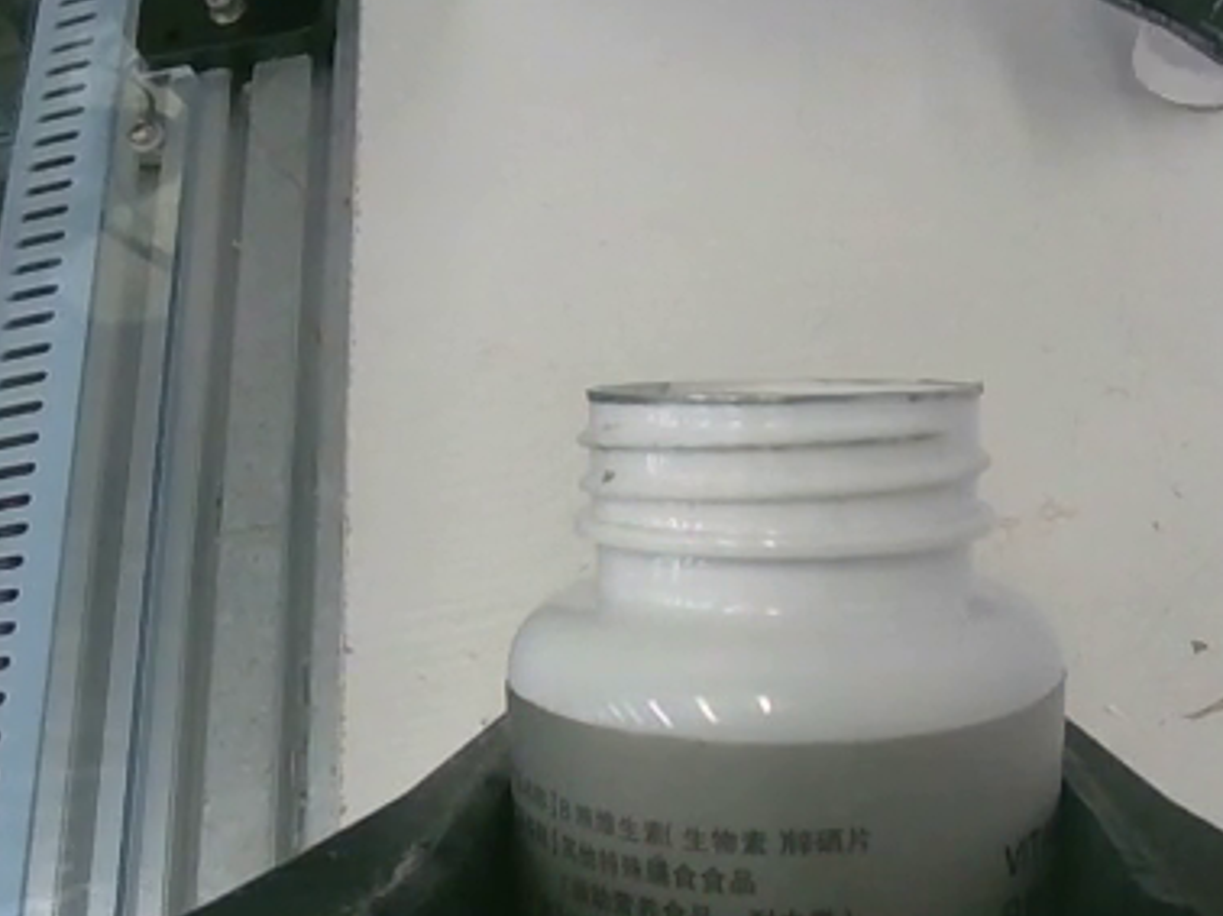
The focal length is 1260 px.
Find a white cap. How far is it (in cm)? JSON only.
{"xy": [1176, 69], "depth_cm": 39.1}
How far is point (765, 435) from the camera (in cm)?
9.4
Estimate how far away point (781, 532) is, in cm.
9.6
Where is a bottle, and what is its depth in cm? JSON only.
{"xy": [787, 729], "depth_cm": 9.3}
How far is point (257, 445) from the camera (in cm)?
38.2
